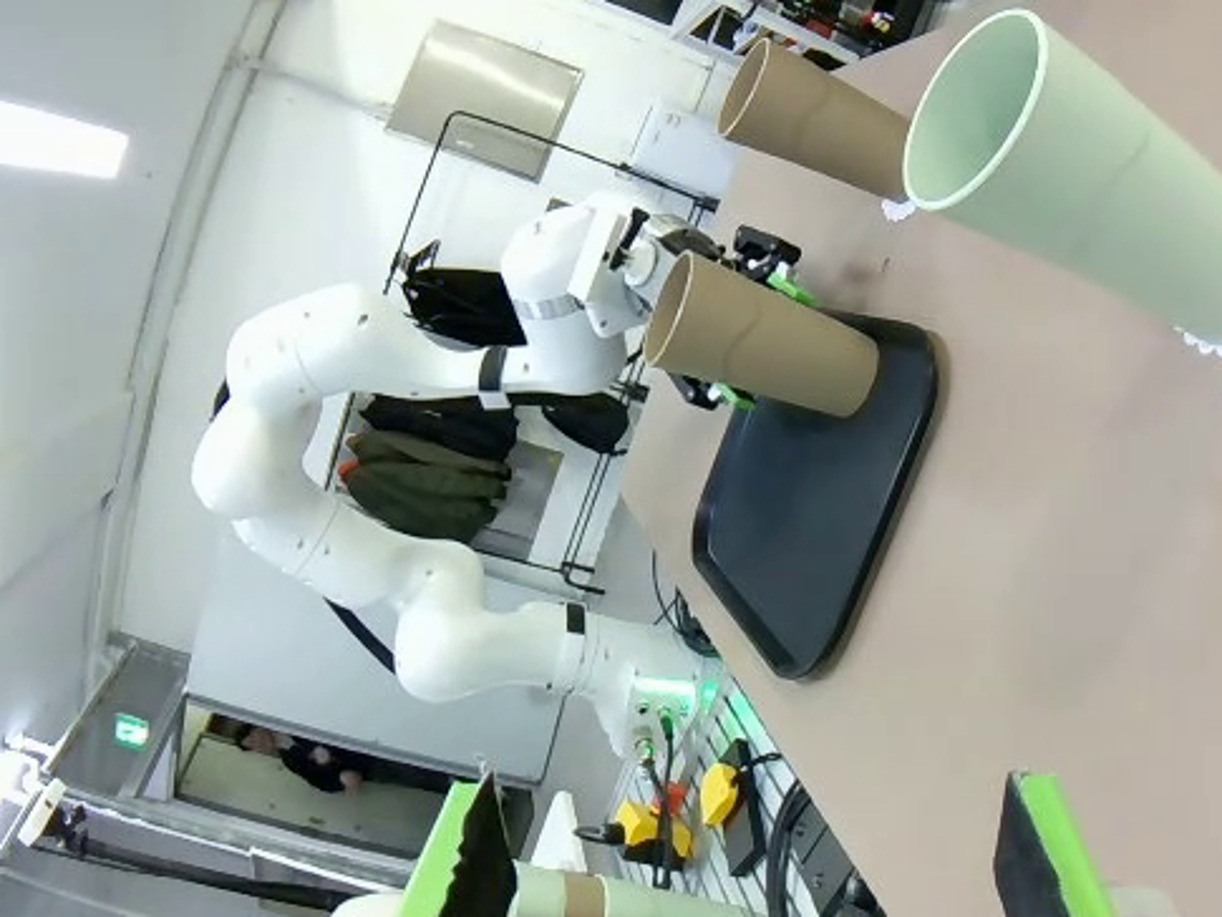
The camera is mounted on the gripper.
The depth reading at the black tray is 0.71 m.
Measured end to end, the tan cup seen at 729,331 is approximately 0.17 m.
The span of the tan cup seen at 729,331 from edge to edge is 0.07 m.
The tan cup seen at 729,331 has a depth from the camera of 0.61 m.
